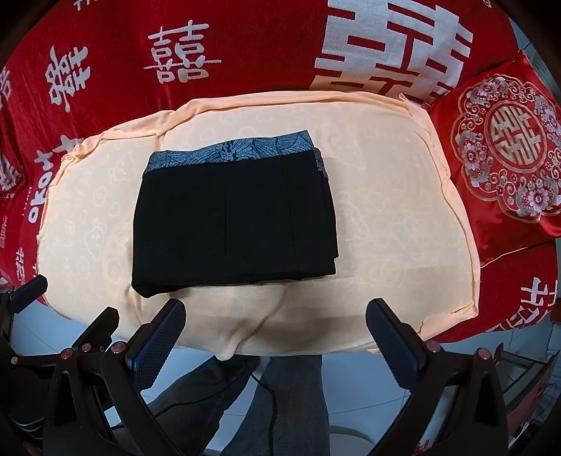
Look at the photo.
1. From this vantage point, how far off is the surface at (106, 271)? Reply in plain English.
Roughly 310 millimeters from the viewpoint.
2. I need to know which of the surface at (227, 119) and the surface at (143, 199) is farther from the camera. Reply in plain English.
The surface at (227, 119), I'd say.
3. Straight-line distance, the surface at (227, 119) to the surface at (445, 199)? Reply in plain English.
The distance is about 449 millimeters.
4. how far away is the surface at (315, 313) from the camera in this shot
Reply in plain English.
Somewhere near 286 millimeters.
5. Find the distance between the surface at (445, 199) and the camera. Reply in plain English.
Maybe 313 millimeters.
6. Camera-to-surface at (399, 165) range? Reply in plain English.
Estimated at 324 millimeters.
